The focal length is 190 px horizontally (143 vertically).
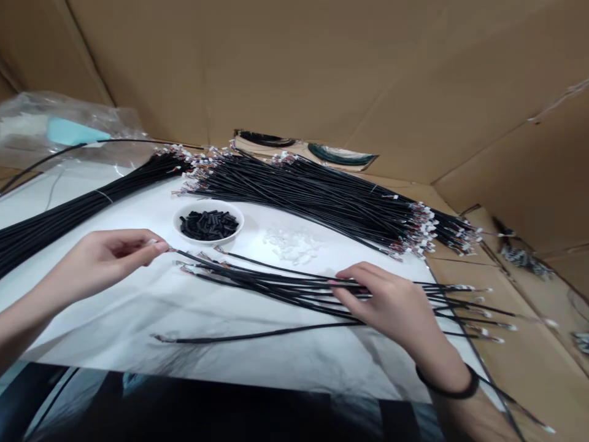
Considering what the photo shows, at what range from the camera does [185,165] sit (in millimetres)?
420

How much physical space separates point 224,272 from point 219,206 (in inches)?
6.54

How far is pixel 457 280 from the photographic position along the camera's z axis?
1.432ft

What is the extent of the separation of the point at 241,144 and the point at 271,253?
0.461 metres

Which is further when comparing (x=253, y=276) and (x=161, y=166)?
(x=161, y=166)

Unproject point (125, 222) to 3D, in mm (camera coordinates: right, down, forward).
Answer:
(-304, 3, 305)

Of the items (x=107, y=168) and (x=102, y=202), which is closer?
(x=102, y=202)

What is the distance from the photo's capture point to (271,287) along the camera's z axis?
0.306 m

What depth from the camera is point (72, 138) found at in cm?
31.7

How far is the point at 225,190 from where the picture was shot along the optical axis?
1.331 feet

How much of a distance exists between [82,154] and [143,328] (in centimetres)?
48.4

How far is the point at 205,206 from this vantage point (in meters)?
0.359

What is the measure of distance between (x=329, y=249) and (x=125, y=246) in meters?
0.330

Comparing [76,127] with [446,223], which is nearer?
[76,127]

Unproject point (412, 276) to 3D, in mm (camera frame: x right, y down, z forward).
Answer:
(220, 141, 412)

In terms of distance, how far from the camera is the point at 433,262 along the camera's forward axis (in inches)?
17.69

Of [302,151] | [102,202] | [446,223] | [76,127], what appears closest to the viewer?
[102,202]

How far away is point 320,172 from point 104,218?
1.608ft

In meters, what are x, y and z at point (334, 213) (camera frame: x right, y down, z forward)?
(0.085, -0.023, 0.450)

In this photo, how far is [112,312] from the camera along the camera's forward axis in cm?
21.9

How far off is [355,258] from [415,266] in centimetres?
13.1

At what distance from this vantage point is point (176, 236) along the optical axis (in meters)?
0.318

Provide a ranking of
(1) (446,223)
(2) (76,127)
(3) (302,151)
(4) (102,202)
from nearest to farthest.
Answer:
(4) (102,202), (2) (76,127), (1) (446,223), (3) (302,151)
